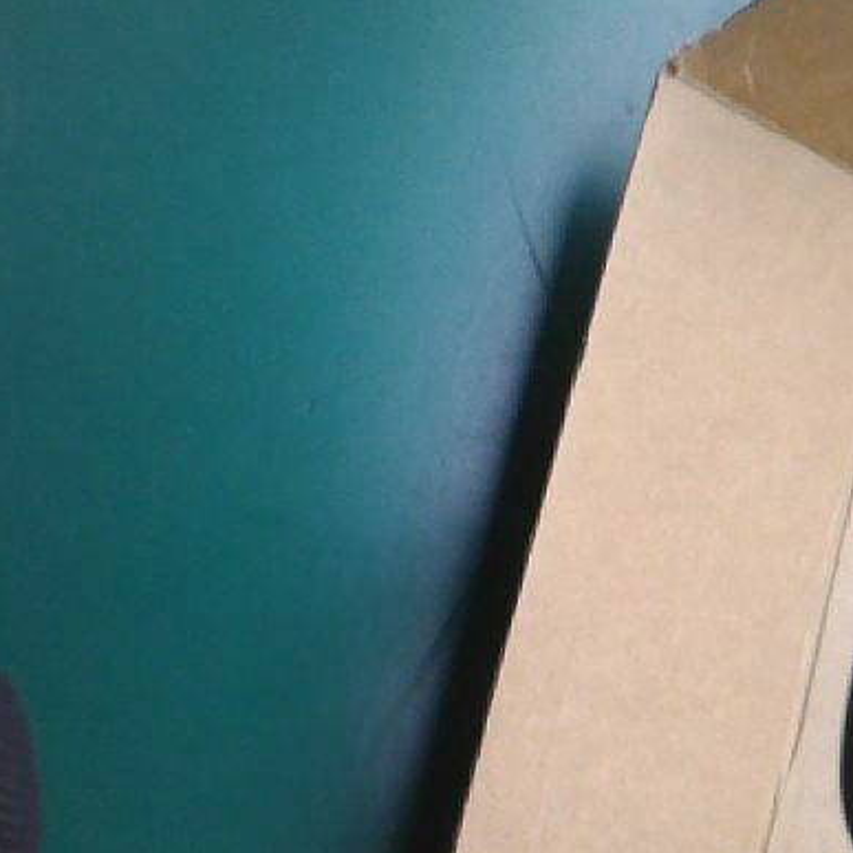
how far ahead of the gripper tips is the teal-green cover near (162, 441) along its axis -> Roughly 17.4 cm.
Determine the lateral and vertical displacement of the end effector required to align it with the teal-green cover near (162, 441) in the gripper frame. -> The gripper should go 7.1 cm left and 2.9 cm down.
